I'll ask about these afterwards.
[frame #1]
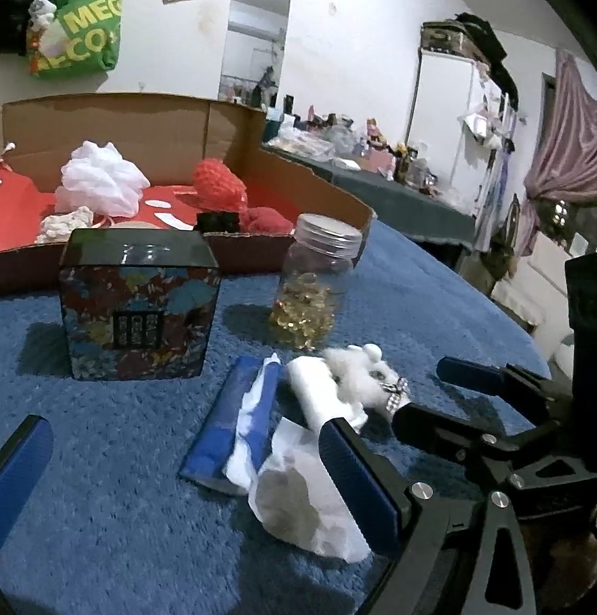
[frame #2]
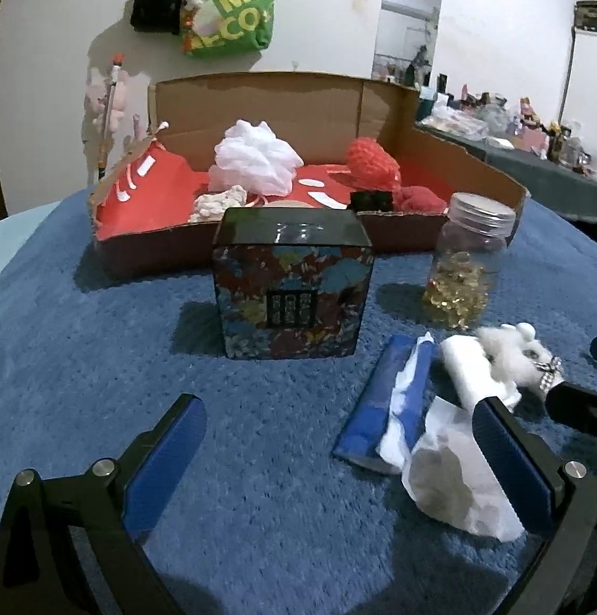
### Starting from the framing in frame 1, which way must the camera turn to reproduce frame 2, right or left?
left

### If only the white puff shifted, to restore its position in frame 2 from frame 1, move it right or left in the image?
right

